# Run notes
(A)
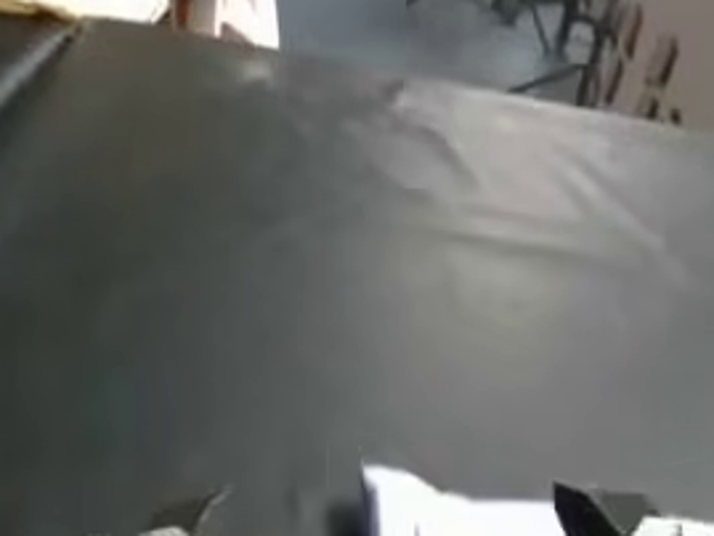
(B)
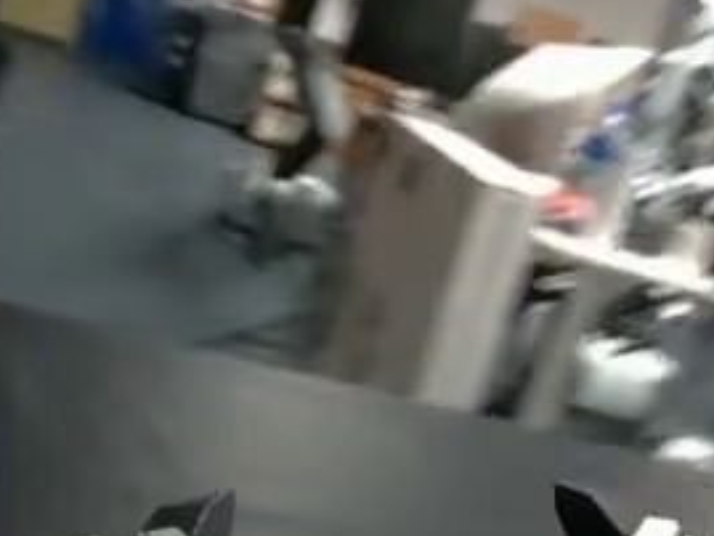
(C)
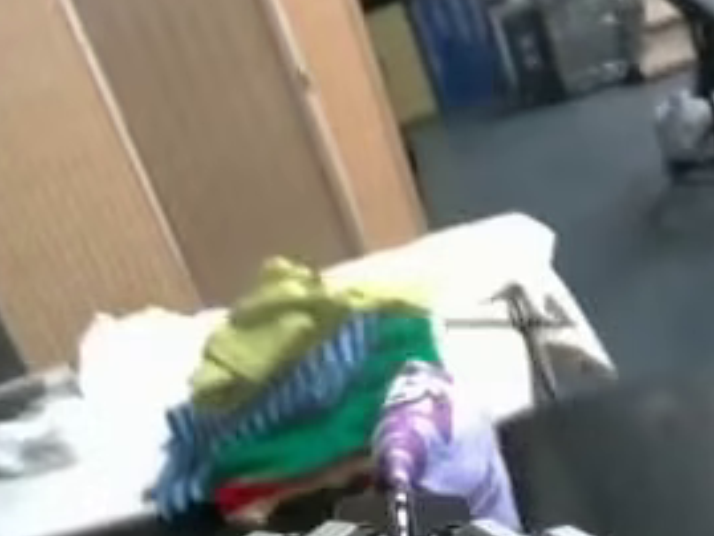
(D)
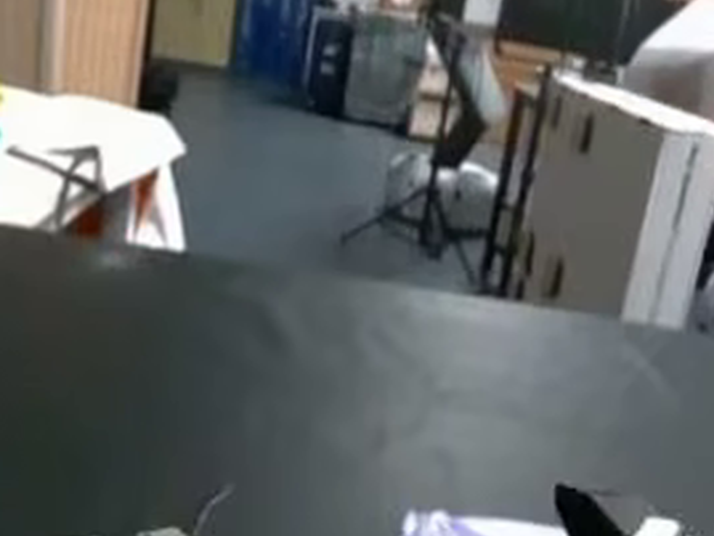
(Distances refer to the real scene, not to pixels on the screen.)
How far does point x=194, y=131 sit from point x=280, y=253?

It's about 2069 millimeters.

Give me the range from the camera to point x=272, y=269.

Close to 680 millimeters.

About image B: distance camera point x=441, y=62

Depth: 2206 millimeters.

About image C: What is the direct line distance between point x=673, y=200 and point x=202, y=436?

3028 millimeters

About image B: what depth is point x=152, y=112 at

Maybe 5752 millimeters.

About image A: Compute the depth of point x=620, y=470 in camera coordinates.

It's about 320 millimeters away.

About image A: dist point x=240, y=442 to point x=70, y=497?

59 millimeters

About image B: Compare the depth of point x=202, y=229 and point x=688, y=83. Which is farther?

Point x=202, y=229 is deeper.

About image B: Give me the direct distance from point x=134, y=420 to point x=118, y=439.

approx 24 millimeters

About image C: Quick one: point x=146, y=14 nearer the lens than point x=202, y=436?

No.

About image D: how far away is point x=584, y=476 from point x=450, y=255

Somewhere around 3181 millimeters.

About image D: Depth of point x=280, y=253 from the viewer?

Depth: 3258 millimeters.

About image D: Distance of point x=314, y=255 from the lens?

Close to 3325 millimeters.

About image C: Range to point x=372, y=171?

Close to 2446 millimeters.

